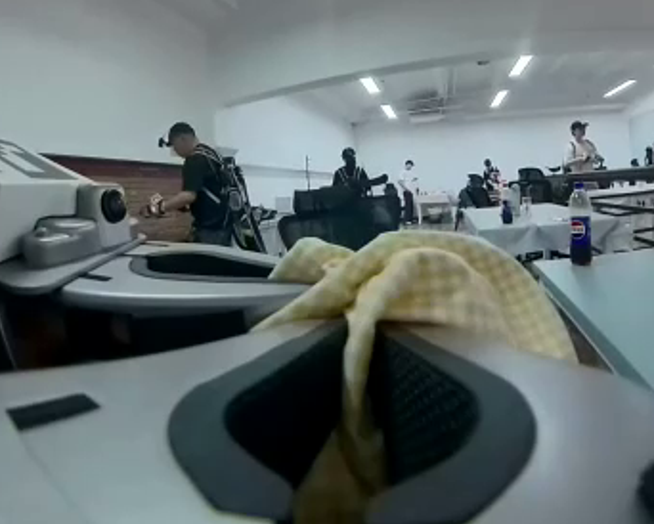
What distance is point (266,123) from the camera at? (Unit: feet)
=> 12.7
Figure out whether point (609,119) or point (438,44) is nearer the camera.
=> point (438,44)
From the camera, how far is point (609,129)? (Unit: feet)
=> 11.5
Tell me if point (173,52) is farther away than point (421,54). (yes/no)
=> yes
Find the distance between point (140,96) and the camera. (Unit: feet)
=> 7.0
